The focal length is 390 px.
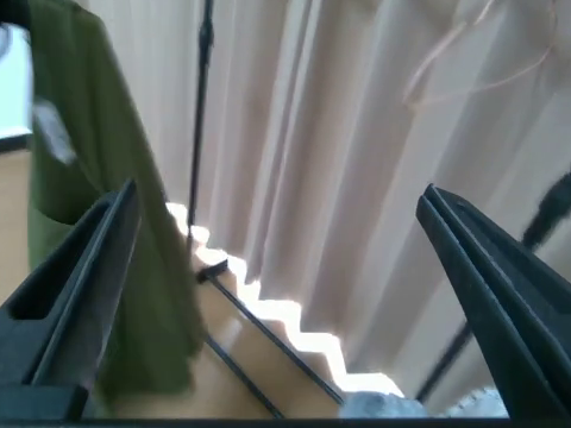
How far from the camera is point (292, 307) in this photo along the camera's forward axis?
4.096 ft

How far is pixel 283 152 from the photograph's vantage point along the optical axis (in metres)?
0.989

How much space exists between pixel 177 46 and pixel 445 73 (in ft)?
2.378

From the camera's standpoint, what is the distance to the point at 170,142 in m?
1.262

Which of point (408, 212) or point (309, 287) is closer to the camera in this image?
point (408, 212)

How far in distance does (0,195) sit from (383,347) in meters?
1.547

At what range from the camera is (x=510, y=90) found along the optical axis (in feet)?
2.130

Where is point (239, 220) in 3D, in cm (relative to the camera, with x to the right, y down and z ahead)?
(-14.5, 2.1, 121.2)

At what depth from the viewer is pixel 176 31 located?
1.036 meters

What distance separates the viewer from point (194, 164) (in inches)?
46.85

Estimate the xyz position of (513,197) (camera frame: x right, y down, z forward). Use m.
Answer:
(0.399, -0.028, 0.712)

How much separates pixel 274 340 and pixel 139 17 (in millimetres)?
1020

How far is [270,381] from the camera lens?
1.051 m

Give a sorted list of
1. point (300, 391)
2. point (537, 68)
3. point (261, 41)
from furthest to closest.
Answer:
point (300, 391) → point (261, 41) → point (537, 68)

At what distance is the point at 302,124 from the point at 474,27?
0.369 meters

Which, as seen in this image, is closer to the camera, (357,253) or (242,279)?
(357,253)

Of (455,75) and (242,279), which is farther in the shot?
(242,279)

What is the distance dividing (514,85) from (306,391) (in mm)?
852

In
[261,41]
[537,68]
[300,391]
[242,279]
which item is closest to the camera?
[537,68]

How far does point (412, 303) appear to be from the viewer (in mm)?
954

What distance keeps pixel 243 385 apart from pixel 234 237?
45.2 centimetres

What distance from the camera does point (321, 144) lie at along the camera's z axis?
0.901 metres

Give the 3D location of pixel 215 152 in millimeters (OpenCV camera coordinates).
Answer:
(-217, -190, 1189)
